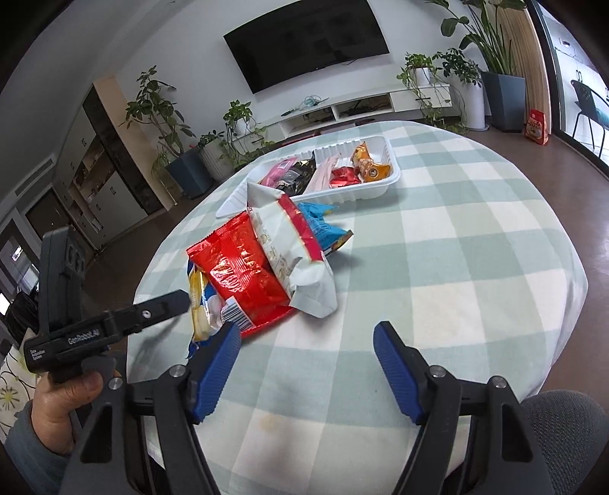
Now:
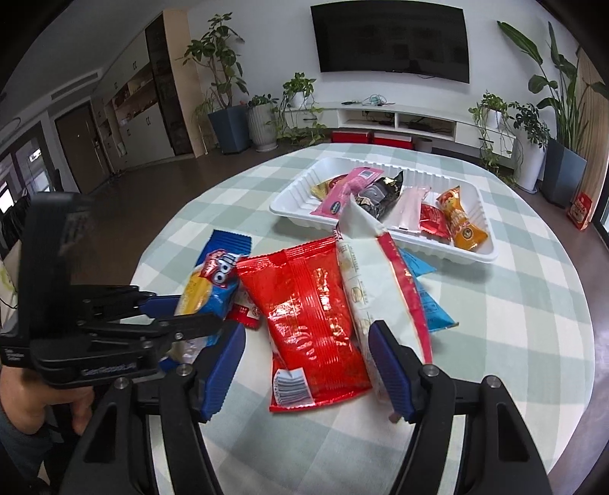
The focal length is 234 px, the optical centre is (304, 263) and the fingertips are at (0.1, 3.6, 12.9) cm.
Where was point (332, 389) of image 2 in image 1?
[260, 307]
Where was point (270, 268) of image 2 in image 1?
[209, 246]
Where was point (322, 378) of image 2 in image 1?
[251, 301]
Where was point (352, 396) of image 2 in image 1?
[283, 314]
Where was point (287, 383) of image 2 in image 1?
[227, 310]
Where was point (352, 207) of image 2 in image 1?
[250, 187]
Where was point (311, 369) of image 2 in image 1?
[240, 296]
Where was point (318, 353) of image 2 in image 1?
[243, 285]
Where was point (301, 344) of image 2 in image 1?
[231, 282]
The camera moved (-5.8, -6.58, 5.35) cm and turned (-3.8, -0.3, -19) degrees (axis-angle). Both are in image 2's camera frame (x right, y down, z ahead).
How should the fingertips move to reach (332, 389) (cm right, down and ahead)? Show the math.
Same point in image 1: (260, 307)
Lens distortion: too large to triangulate
Estimated depth ≈ 13.1 cm
Right of the camera ≈ 1.8 cm
Down from the camera ≈ 7.9 cm
From the fingertips = (right, down, depth) − fingertips = (1.8, 7.9, 13.1) − (0.1, 3.6, 12.9) = (1.7, 4.3, 0.2) cm
Between the fingers? no
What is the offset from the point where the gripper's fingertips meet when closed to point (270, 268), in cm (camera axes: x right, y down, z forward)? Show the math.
Same point in image 1: (209, 246)
Lens distortion: too large to triangulate
Estimated depth ≈ 15.6 cm
Right of the camera = (x − centre x) × depth ÷ focal length = (270 − 304) × 15.6 ÷ 234 = -2.3 cm
Down from the camera = (y − centre y) × depth ÷ focal length = (268 − 263) × 15.6 ÷ 234 = 0.3 cm
From the fingertips = (right, down, depth) − fingertips = (-2.3, 0.3, 15.6) − (0.1, 3.6, 12.9) = (-2.4, -3.3, 2.7) cm
Between the fingers? no
